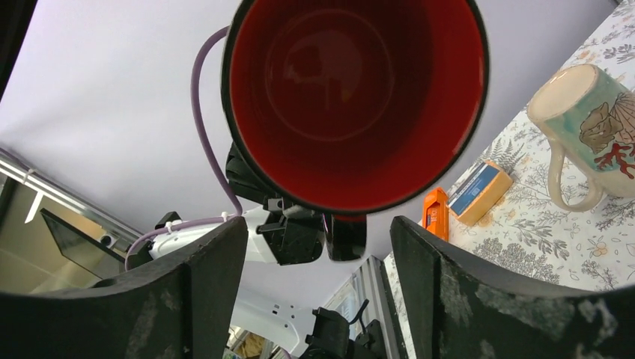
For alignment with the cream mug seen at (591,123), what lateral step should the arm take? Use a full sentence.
The left/right displacement of the cream mug seen at (591,123) relative to the tool tip is 274 mm right.

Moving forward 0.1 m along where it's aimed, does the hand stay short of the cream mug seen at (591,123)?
Yes.

